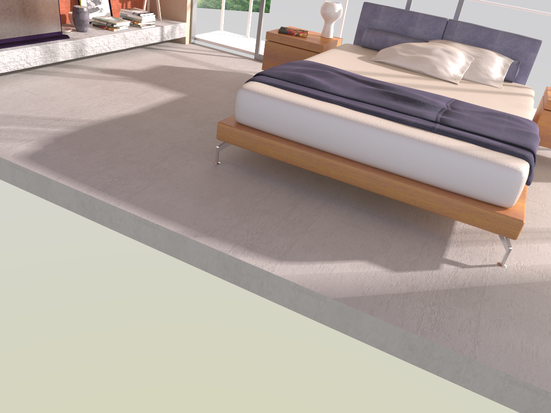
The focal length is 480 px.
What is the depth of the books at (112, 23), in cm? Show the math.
Edge pixels: (93, 20), (130, 23)
True span ≈ 40.8 cm
Apparent span = √((130 - 93)² + (23 - 20)²) = 37 px
Distance = focal length · true span / apparent span = 480 · 40.8 / 37 = 529.3 cm
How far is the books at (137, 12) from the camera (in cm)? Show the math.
Edge pixels: (120, 10), (153, 13)
True span ≈ 38.7 cm
Apparent span = √((153 - 120)² + (13 - 10)²) = 33 px
Distance = focal length · true span / apparent span = 480 · 38.7 / 33 = 562.9 cm
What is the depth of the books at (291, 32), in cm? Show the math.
Edge pixels: (279, 29), (307, 34)
True span ≈ 29.8 cm
Apparent span = √((307 - 279)² + (34 - 29)²) = 28 px
Distance = focal length · true span / apparent span = 480 · 29.8 / 28 = 510.9 cm
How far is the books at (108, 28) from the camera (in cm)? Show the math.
Edge pixels: (92, 25), (127, 28)
True span ≈ 39.3 cm
Apparent span = √((127 - 92)² + (28 - 25)²) = 35 px
Distance = focal length · true span / apparent span = 480 · 39.3 / 35 = 539.0 cm
